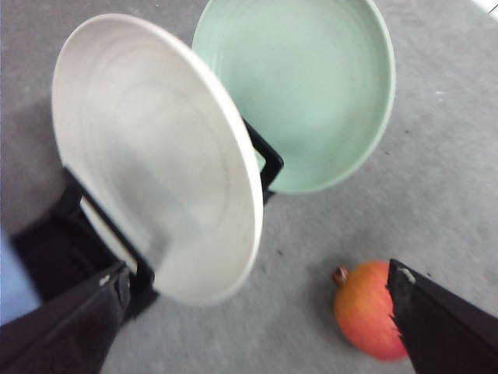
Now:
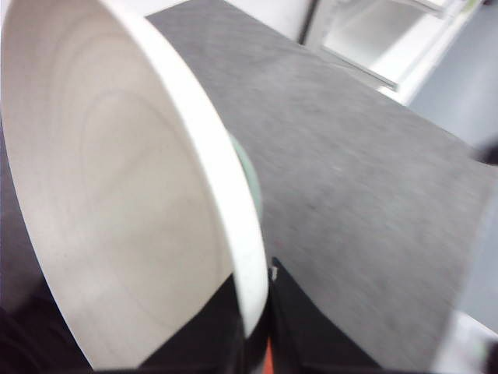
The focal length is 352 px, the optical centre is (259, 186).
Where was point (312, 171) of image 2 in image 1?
[409, 92]
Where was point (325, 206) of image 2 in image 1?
[422, 133]
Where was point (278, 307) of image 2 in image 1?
on the gripper
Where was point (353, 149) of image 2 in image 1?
[457, 74]
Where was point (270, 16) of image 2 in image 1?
out of view
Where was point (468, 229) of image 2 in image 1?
out of view
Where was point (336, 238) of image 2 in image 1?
[432, 170]
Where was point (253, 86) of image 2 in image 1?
out of view
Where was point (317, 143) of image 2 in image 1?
[417, 60]
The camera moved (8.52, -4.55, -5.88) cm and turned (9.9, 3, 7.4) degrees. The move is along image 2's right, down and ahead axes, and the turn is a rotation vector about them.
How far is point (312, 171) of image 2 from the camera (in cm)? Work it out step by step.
Same point in image 1: (409, 92)
Lens distortion: small
Without the rotation = (409, 92) rotated by (-9.9, -3, -7.4) degrees = (374, 140)
Disparity in x = 374 - 312 = 62 px
Pixels from centre = 374 - 259 = 115 px
Depth = (focal length * move right - pixels from centre * move ahead) / disparity = (352 * 8.52 - 115 * (-5.88)) / 62 = (2999.04 - (-676.2)) / 62 = 3675.24 / 62 = 59.3 cm
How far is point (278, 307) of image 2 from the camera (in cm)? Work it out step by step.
Same point in image 1: it moves with the camera, so can't triangulate
Estimated depth: about 9.1 cm
